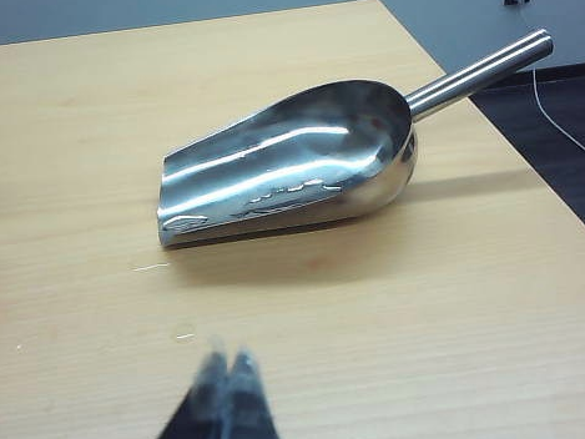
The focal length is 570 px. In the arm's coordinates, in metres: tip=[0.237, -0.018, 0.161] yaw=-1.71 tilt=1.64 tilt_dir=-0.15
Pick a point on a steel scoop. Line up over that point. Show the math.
Steel scoop: pixel (296, 157)
Spot straight below the gripper: below the picture
Gap right in the picture ≈ 0.002 m
Gap up in the picture ≈ 0.255 m
Picture right, in the arm's axes = (cos(yaw), sin(yaw)) = (cos(-1.71), sin(-1.71)) = (-0.139, -0.990)
Picture up, in the arm's axes = (-sin(yaw), cos(yaw)) = (0.990, -0.139)
Move = gap right · picture right + gap up · picture up = 0.002 · (-0.139, -0.990) + 0.255 · (0.990, -0.139) = (0.252, -0.037) m
New position = tip + move = (0.237, -0.018) + (0.252, -0.037) = (0.489, -0.055) m
Length of the move = √(0.252² + (-0.037)²) = 0.255 m
Already lined up (within 0.02 m)? 0.255 ≥ 0.02, so no
